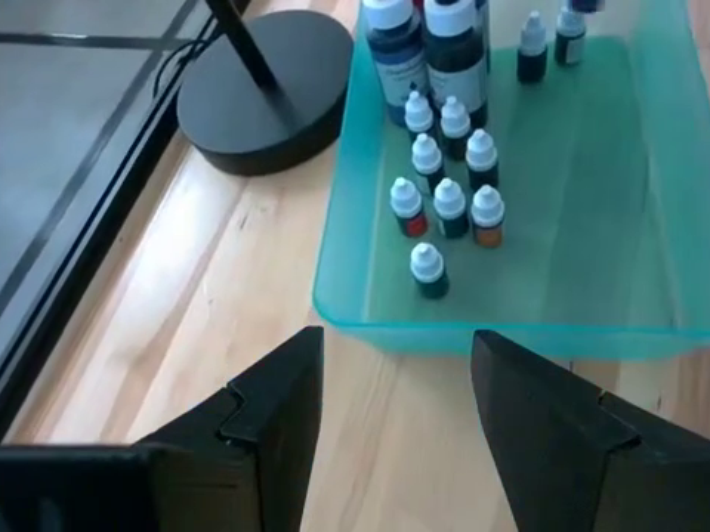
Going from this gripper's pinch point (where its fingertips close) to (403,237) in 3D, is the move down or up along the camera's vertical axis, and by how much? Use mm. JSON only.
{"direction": "up", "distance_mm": 39}

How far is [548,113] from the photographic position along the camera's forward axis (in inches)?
12.69

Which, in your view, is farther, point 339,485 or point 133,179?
point 133,179

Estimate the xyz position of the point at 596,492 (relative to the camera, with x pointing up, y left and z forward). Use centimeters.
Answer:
(-3.0, -3.2, 6.1)

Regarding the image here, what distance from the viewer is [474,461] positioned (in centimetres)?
24.1

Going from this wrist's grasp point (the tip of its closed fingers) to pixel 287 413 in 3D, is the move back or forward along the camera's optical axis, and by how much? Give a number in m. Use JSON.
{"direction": "back", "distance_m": 0.039}

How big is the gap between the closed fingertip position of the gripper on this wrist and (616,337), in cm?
13.8

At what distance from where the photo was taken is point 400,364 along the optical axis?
0.274m

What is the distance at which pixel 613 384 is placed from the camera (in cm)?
23.9

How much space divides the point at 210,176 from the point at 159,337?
13.4 cm

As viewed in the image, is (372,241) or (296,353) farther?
(372,241)

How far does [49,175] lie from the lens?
1942mm

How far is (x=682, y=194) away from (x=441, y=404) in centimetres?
17.7

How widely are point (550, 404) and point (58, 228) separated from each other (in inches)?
80.96

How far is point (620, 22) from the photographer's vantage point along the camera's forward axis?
1.073 ft

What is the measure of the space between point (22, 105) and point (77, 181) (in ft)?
2.310

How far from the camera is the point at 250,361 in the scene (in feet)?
0.991

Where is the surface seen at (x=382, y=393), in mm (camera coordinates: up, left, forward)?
(-72, -16, 270)

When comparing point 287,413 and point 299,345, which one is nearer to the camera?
point 287,413

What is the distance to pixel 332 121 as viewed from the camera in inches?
13.94

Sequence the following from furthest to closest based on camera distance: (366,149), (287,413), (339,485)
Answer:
(366,149)
(339,485)
(287,413)

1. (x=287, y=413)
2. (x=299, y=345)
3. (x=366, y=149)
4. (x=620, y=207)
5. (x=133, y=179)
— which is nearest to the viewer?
(x=287, y=413)

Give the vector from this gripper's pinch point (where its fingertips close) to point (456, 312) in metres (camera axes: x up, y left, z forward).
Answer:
(-0.007, -0.047, 0.169)

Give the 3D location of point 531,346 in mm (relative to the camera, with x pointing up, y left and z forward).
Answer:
(-40, -87, 234)

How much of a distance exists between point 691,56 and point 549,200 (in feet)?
0.325

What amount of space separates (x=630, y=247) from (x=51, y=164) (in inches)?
88.16

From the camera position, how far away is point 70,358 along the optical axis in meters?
0.343
